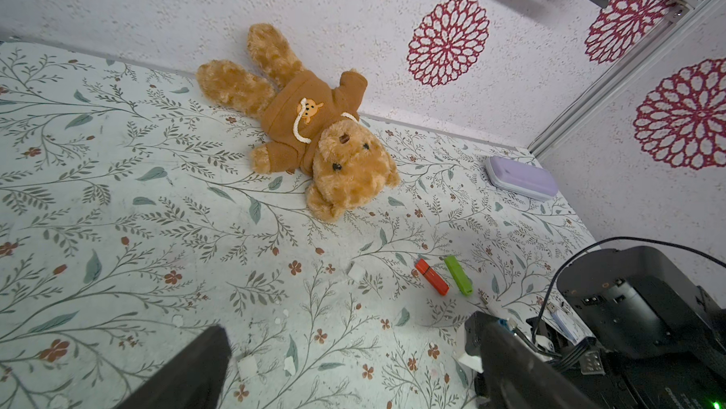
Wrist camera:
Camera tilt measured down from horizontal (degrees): 48
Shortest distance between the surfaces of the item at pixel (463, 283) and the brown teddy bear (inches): 5.1
